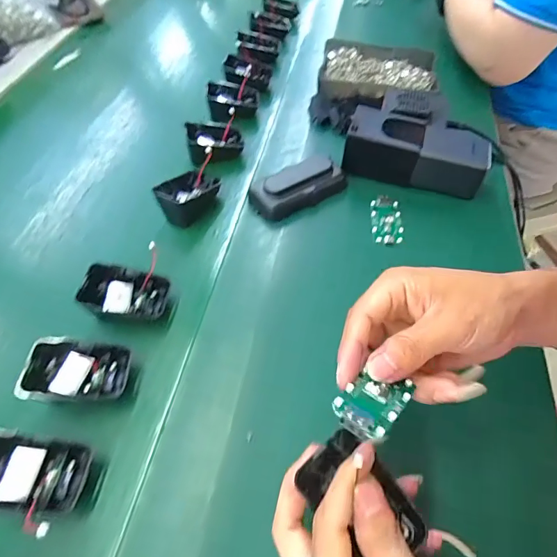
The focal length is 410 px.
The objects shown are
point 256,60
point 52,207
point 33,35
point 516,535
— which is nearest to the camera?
point 516,535

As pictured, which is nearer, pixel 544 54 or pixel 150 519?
pixel 150 519

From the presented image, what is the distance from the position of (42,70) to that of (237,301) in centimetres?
71.2

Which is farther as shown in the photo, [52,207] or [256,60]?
[256,60]

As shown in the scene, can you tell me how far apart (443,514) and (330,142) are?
395 mm

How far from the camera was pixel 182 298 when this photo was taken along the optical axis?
0.41m

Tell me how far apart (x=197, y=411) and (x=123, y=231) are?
0.26 meters

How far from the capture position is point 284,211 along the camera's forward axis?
0.43 meters

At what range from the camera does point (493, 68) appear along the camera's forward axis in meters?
0.52

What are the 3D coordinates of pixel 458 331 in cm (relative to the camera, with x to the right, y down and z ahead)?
(10.8, 3.1, 23.6)

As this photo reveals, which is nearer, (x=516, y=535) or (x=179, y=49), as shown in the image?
(x=516, y=535)

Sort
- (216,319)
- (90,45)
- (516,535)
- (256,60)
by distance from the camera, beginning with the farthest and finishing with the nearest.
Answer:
(90,45) → (256,60) → (216,319) → (516,535)

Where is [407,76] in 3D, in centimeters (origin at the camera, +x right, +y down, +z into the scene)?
(17.8, -27.9, 52.6)

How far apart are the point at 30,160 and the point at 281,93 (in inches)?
21.83

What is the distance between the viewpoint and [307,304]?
1.382ft

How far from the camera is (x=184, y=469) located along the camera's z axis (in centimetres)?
31.0

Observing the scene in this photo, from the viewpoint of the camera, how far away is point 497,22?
0.49 m

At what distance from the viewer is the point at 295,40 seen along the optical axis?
716 mm

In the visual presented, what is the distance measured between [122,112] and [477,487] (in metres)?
0.59

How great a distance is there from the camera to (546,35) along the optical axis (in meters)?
0.48

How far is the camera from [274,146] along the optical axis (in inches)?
19.91

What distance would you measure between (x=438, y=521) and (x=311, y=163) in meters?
0.35

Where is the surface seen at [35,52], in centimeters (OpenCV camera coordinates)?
(-42.4, -40.0, 73.4)
